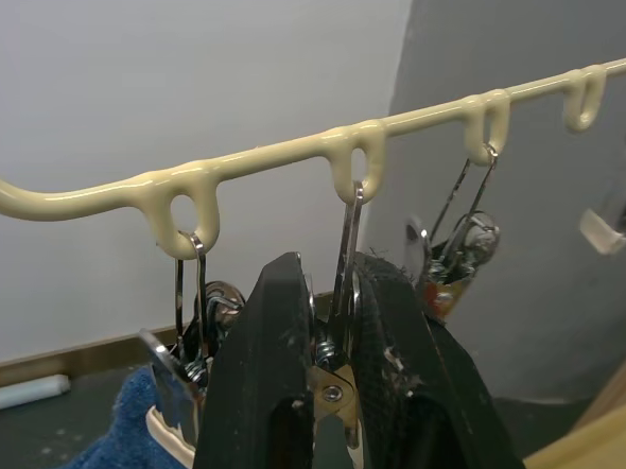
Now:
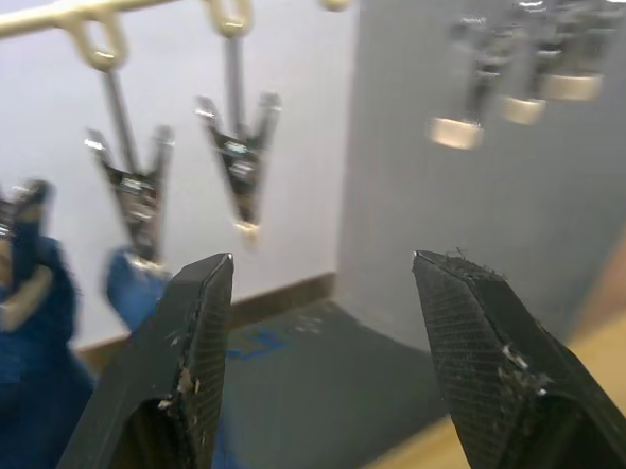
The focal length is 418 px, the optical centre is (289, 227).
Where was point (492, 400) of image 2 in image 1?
on the gripper
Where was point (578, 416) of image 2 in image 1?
on the gripper
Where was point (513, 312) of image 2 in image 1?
on the gripper
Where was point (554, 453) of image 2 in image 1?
on the gripper
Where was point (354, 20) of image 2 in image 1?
[398, 44]
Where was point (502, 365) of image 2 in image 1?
on the gripper
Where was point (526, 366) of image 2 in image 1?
on the gripper
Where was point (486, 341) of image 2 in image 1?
on the gripper
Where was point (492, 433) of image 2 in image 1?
on the gripper
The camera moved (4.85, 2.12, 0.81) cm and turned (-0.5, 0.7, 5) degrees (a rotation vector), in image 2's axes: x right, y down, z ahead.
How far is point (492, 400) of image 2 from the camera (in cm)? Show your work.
Same point in image 1: it moves with the camera, so can't triangulate
Estimated depth ≈ 6.6 cm
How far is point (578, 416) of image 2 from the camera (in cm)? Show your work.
Same point in image 1: it moves with the camera, so can't triangulate
Estimated depth ≈ 5.7 cm
